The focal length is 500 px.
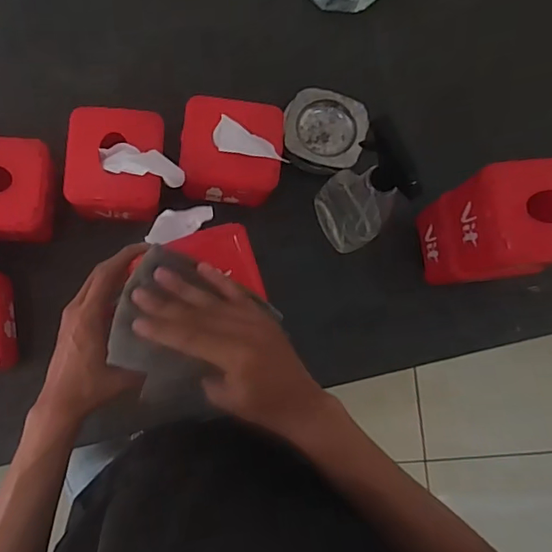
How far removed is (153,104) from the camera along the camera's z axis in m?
0.690

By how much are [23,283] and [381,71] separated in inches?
24.25

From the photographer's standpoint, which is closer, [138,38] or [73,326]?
[73,326]

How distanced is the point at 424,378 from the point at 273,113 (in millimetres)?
1131

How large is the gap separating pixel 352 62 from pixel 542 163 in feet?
1.053

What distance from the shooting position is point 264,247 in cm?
74.7

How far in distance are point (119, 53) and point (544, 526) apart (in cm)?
169.2

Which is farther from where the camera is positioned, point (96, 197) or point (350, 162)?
point (350, 162)

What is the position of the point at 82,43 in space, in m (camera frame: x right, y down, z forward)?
(-0.281, -0.331, 0.696)

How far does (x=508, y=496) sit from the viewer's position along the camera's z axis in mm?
1654

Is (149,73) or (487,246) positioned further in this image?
(149,73)

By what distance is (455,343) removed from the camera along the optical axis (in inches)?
31.03

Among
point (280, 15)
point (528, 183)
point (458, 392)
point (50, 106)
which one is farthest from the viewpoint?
point (458, 392)

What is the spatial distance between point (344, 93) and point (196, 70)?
0.220 metres

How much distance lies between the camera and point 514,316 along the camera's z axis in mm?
773

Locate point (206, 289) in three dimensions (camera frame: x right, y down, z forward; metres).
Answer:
(-0.062, 0.012, 0.419)

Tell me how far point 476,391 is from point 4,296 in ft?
4.239

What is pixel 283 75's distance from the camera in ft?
2.415

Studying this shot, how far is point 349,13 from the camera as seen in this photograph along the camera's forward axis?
2.619 feet

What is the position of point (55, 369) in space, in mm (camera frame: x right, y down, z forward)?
(-197, 83, 420)

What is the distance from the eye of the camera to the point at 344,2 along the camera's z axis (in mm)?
774

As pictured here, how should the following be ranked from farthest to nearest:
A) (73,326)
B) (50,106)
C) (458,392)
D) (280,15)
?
(458,392), (280,15), (50,106), (73,326)

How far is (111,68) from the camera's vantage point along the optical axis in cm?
69.7
